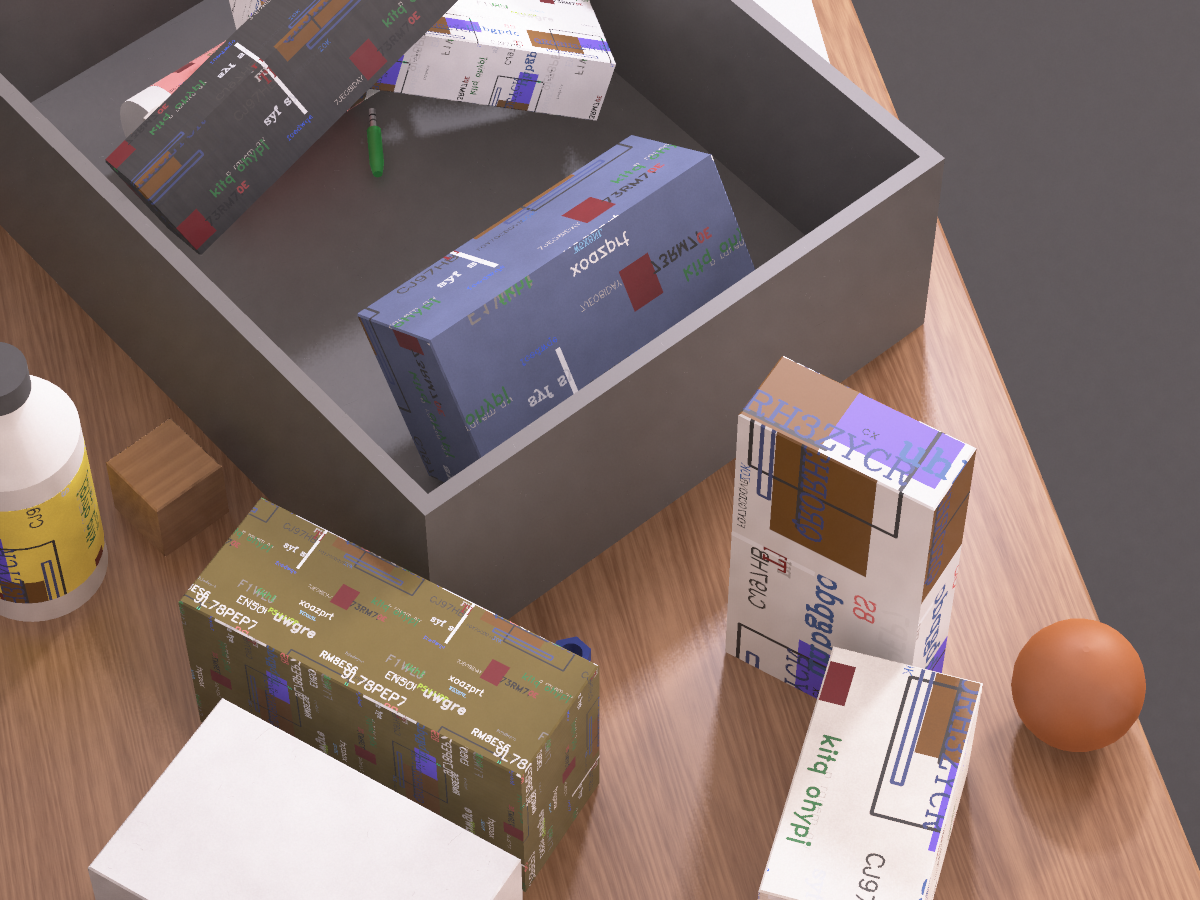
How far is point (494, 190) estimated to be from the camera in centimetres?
164.1

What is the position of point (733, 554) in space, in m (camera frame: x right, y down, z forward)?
(0.057, 0.045, 1.423)

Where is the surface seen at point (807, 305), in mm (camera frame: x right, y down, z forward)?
(93, -65, 1500)

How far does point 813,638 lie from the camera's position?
4.714 feet

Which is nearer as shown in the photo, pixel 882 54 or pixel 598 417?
pixel 598 417

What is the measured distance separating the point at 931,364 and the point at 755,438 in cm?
25.4

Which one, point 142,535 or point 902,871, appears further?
point 142,535

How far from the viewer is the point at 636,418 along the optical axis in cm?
145.7

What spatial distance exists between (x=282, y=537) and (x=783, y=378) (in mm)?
225

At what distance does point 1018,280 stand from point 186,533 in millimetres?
1294

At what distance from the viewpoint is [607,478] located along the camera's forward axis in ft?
4.839

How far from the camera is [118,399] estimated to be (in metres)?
1.570

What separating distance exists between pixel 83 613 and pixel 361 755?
0.173 m

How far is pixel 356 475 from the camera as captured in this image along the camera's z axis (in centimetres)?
142.4

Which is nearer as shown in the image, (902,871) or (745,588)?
(902,871)

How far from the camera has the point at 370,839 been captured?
132.9cm

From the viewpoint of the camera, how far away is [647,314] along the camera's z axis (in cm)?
151.0
